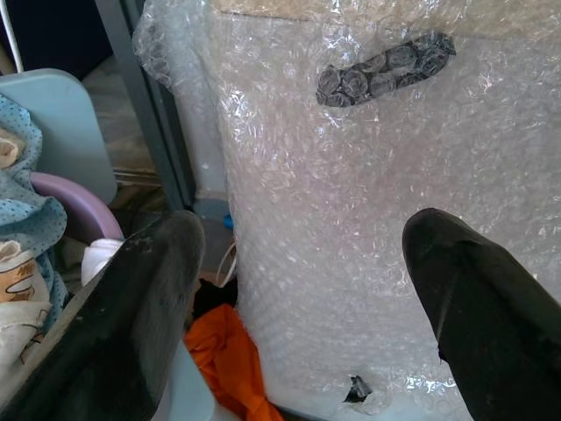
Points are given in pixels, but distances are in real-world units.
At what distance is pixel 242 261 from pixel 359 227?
0.110 metres

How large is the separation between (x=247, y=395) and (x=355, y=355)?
0.472 metres

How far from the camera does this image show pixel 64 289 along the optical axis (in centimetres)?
27.0

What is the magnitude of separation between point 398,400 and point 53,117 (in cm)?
44.6

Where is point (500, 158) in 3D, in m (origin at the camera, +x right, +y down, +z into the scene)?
(0.094, -0.022, 0.153)

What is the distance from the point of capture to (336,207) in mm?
189

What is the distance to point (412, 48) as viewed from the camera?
0.440 ft

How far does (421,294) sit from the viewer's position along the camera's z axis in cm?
9.1

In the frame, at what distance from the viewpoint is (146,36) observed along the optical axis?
0.180 m

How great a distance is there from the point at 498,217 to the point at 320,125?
3.83 inches

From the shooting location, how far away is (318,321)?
0.819 ft

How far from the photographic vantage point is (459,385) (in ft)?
0.247

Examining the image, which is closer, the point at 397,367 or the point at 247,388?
the point at 397,367

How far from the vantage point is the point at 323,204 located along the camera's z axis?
190 mm

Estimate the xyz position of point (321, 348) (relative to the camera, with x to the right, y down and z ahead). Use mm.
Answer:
(27, 107, 266)

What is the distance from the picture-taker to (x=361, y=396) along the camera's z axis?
274 mm

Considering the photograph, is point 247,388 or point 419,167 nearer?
point 419,167

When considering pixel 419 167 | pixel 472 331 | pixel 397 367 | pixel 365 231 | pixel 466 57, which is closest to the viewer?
pixel 472 331

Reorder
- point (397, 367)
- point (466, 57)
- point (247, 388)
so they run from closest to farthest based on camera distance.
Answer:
point (466, 57)
point (397, 367)
point (247, 388)

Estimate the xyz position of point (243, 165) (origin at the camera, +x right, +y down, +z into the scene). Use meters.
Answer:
(-0.024, -0.024, 0.198)

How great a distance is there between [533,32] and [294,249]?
0.153m

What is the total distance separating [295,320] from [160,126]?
0.691m

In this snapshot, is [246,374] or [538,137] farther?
[246,374]
